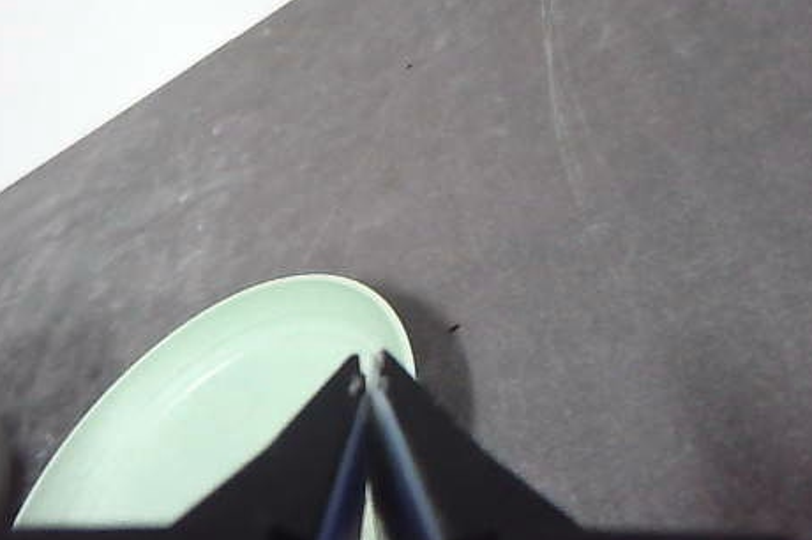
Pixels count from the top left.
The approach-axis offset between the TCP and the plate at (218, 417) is 0.18 m.
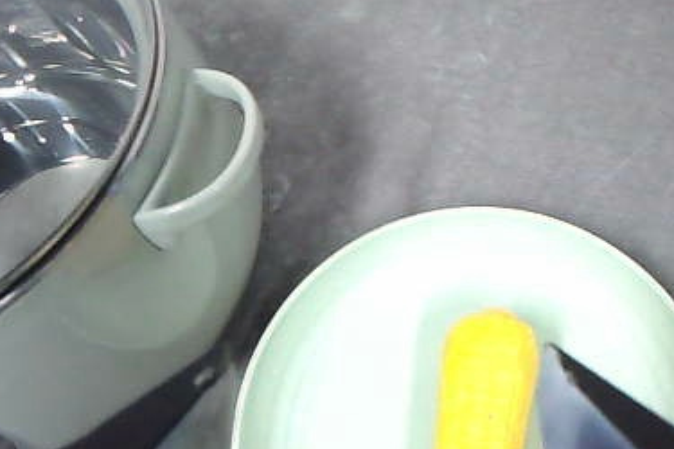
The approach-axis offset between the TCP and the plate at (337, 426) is 0.19 m.
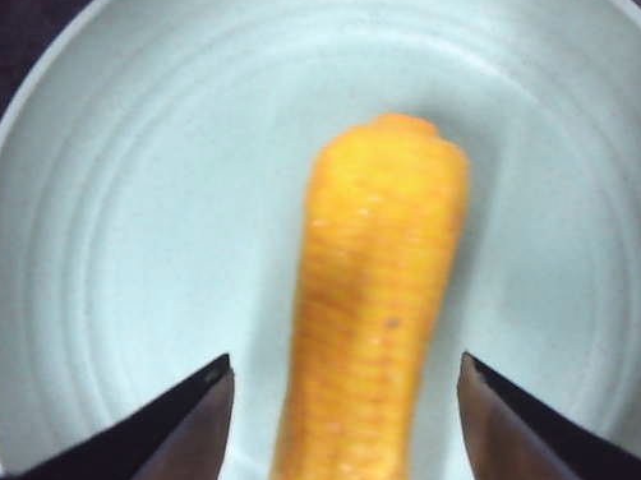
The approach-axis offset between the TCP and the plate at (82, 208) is 0.05 m.
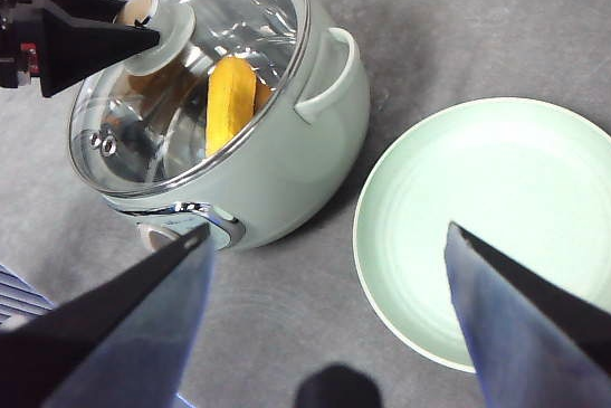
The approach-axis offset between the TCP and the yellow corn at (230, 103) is 0.30 m.
